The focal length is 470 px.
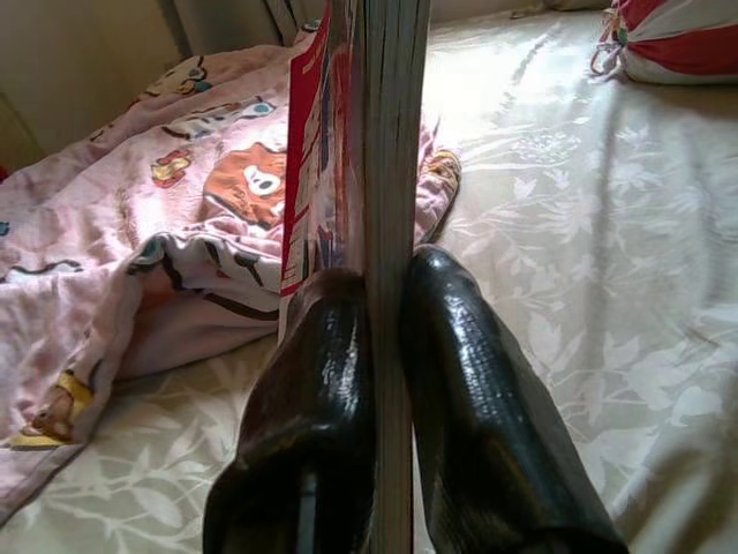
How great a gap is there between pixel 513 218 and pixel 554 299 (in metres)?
0.123

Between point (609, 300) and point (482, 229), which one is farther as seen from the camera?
point (482, 229)

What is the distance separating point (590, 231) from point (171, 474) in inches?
15.72

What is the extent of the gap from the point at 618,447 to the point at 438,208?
0.277m

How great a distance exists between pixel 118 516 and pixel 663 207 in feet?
1.686

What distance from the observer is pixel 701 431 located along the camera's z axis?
0.260 m

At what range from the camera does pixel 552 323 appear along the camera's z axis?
13.68 inches

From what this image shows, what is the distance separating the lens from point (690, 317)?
32.5 centimetres

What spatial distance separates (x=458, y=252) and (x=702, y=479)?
0.252 meters

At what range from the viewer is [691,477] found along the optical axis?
24.5 centimetres

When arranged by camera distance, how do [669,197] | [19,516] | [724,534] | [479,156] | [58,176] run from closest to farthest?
[724,534]
[19,516]
[669,197]
[479,156]
[58,176]

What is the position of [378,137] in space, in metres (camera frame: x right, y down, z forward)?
(0.002, -0.024, 0.081)

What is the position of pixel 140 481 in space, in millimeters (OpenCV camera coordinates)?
(-150, 136, 302)

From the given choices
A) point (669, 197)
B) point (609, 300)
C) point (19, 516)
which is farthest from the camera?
point (669, 197)

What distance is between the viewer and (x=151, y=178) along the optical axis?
0.679 m

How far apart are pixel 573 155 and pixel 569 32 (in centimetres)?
55.3

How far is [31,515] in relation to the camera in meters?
0.295

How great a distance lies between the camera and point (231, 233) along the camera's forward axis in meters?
0.459

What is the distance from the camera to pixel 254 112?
32.72 inches

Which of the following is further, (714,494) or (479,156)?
(479,156)

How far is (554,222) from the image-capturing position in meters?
0.445

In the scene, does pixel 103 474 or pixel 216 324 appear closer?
pixel 103 474

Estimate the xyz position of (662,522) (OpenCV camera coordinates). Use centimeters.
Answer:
(15.1, 12.5, 23.1)
